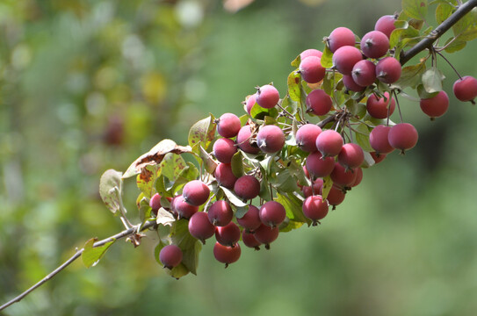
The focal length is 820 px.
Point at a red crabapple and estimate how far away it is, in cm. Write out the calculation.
Location: (201, 226)
Endpoints: (196, 212), (205, 242)
Apparent size = √((205 - 196)² + (242 - 212)²) = 31 px
True size ≈ 2.0 cm
Distance = focal length · true size / apparent size = 820 · 2.0 / 31 = 52.9 cm
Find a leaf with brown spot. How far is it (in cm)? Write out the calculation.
Location: (155, 156)
Endpoints: (122, 176), (188, 146)
Apparent size = √((188 - 122)² + (176 - 146)²) = 72 px
True size ≈ 4.9 cm
Distance = focal length · true size / apparent size = 820 · 4.9 / 72 = 55.8 cm
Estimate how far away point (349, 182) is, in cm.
51.4
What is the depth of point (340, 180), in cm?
51.5
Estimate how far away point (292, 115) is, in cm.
54.1
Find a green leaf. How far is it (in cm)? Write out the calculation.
Location: (111, 190)
Endpoints: (110, 169), (113, 213)
Apparent size = √((113 - 110)² + (213 - 169)²) = 44 px
True size ≈ 3.1 cm
Distance = focal length · true size / apparent size = 820 · 3.1 / 44 = 57.8 cm
